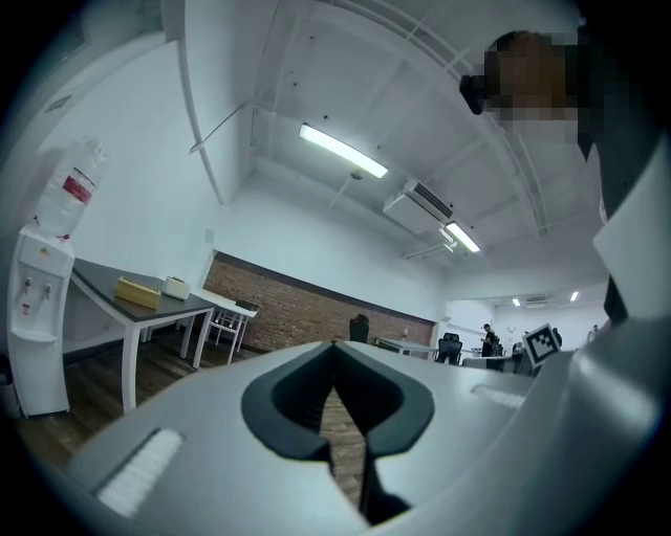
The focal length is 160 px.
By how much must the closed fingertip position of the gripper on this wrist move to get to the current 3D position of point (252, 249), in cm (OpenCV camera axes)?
(-122.0, -32.8, 215.6)

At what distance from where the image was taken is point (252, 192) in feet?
7.83

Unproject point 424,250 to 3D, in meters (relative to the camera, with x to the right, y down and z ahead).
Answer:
(1.849, -0.342, 2.931)

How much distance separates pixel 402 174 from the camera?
2013mm

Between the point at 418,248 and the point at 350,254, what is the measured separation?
1680 millimetres

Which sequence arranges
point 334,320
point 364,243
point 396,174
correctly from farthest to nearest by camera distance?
point 364,243 → point 334,320 → point 396,174

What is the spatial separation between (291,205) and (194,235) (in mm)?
1581

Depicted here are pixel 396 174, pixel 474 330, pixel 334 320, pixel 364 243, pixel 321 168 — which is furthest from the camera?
pixel 474 330

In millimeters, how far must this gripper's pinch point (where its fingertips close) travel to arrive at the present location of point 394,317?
3473

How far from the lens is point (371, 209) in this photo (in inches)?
108.69

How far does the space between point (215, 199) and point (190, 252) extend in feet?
2.62

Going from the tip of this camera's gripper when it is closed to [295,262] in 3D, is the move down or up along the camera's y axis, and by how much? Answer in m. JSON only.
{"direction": "up", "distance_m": 0.140}

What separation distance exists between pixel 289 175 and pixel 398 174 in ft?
5.71

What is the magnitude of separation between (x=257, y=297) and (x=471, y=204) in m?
3.88

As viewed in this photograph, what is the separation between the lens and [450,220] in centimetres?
229.5

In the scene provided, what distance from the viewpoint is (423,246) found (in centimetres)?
324.5

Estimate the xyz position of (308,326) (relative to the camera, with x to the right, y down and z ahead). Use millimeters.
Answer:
(-383, 967, 2521)

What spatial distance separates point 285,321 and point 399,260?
8.574ft

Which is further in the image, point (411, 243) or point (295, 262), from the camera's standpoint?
point (411, 243)

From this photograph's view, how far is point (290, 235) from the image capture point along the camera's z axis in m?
2.52

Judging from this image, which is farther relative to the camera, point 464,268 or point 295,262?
point 464,268

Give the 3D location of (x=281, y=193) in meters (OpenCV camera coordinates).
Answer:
(-0.886, -1.313, 2.579)

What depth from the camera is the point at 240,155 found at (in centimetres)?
178.8

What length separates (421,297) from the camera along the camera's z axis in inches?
134.26

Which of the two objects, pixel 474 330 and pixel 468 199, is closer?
pixel 468 199

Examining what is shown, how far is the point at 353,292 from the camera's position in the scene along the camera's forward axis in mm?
2780

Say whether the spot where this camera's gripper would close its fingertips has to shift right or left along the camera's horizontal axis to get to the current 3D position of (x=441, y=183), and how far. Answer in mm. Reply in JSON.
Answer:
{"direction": "right", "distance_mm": 1714}
